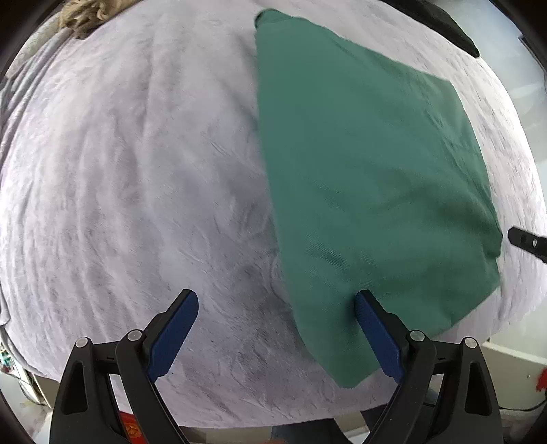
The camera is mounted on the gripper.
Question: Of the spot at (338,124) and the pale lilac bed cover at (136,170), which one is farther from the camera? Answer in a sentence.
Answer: Of the pale lilac bed cover at (136,170) and the spot at (338,124), the one sitting further away is the pale lilac bed cover at (136,170).

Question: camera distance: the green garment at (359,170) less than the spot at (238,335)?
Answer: yes

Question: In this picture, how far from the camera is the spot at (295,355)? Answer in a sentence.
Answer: The camera sees the spot at (295,355) at a depth of 14.6 cm.

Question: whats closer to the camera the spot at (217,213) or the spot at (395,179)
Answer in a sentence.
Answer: The spot at (217,213) and the spot at (395,179) differ in depth, and the closer of them is the spot at (395,179).

